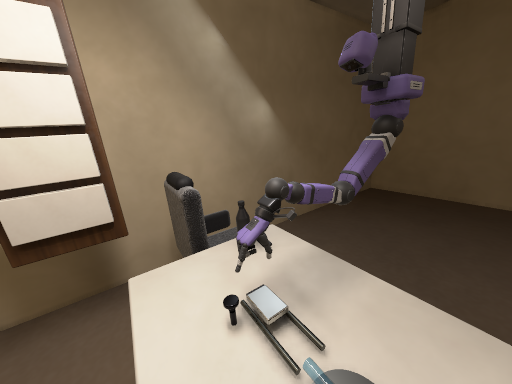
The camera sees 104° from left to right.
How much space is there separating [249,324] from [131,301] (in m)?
0.460

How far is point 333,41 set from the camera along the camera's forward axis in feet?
10.035

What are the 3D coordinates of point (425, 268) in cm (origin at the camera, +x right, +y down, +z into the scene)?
(161.3, 72.8, 191.9)

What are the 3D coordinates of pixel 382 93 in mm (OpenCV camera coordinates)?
(498, -387, 793)

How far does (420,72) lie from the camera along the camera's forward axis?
133.42 inches

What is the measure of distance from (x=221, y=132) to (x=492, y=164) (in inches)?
154.33

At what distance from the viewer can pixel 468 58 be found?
9.581 feet

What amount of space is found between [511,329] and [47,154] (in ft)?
9.813

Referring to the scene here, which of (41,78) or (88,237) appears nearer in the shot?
(41,78)

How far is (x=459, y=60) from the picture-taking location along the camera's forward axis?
2.997 m

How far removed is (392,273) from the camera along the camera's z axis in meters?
1.891

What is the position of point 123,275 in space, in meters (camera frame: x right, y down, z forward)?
(-1.345, 0.848, 2.047)

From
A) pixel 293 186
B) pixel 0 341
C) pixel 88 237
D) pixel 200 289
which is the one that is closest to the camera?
pixel 293 186

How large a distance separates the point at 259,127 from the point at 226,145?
530 mm

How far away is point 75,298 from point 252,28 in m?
3.321

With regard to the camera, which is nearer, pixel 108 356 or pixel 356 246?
pixel 108 356

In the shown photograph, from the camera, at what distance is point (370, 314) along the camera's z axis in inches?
24.23

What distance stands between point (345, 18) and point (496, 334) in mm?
4024

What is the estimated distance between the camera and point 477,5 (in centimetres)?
275.1

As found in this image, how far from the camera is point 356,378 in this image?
436 mm

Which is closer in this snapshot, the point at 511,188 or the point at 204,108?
the point at 204,108

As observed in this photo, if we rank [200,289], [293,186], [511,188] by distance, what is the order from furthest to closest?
[511,188]
[200,289]
[293,186]

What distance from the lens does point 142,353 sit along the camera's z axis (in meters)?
0.557
